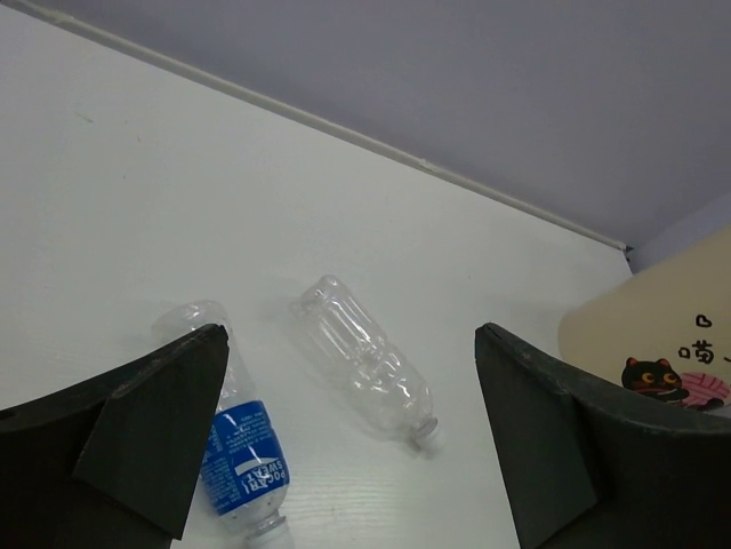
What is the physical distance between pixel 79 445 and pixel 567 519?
89 millimetres

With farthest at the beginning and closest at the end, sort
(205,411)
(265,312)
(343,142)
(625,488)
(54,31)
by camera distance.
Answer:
(343,142) → (54,31) → (265,312) → (205,411) → (625,488)

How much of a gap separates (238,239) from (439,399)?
0.290 m

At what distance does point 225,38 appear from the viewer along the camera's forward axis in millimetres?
586

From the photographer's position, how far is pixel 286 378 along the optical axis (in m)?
0.438

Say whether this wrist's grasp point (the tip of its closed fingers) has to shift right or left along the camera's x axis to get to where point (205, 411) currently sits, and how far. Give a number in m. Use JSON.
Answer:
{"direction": "left", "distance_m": 0.042}

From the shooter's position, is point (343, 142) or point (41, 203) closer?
point (41, 203)

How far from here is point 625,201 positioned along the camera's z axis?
0.864m

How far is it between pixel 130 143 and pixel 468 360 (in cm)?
47.0

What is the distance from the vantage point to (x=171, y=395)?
108 mm

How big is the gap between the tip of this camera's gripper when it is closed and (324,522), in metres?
0.311

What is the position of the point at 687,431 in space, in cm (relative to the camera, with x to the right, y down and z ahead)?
(3.9, 1.9, 5.4)

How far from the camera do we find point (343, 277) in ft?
1.761

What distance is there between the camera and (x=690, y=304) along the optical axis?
51.7 centimetres

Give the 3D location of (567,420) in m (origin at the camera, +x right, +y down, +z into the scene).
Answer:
(0.037, 0.026, 0.084)

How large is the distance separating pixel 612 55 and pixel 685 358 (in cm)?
41.6

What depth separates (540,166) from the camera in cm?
78.9

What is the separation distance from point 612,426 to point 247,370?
1.286ft

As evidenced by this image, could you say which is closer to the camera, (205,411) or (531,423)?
(531,423)

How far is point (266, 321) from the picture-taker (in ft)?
1.505

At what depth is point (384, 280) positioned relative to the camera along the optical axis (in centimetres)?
56.7

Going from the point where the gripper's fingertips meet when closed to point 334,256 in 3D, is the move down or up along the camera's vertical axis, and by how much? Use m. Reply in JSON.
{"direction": "up", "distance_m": 0.046}

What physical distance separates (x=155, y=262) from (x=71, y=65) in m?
0.267

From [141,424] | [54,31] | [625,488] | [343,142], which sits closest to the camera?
[625,488]

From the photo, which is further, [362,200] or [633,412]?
[362,200]

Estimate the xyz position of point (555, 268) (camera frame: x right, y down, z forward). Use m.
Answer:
(0.325, -0.023, 0.775)

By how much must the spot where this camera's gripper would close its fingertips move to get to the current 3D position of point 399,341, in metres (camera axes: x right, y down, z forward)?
(0.042, 0.055, 0.379)
